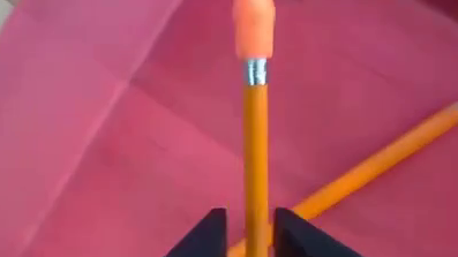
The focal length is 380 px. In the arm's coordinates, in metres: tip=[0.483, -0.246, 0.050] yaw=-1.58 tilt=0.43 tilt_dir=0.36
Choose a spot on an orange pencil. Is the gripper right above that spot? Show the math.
Orange pencil: at (254, 135)
Where the gripper would land: (262, 209)
Error right in the picture ≈ 0.001 m
Error up in the picture ≈ 0.024 m
Picture right, in the arm's axes = (cos(yaw), sin(yaw)) = (cos(-1.58), sin(-1.58)) = (-0.009, -1.000)
Picture up, in the arm's axes = (-sin(yaw), cos(yaw)) = (1.000, -0.009)
Move = error right × picture right + error up × picture up = 0.001 × (-0.009, -1.000) + 0.024 × (1.000, -0.009) = (0.024, -0.001) m
Target = tip + move = (0.483, -0.246) + (0.024, -0.001) = (0.507, -0.247) m
Length of the move = √(0.024² + (-0.001)²) = 0.024 m
Lined up (within 0.02 m)? 0.024 ≥ 0.02, so no
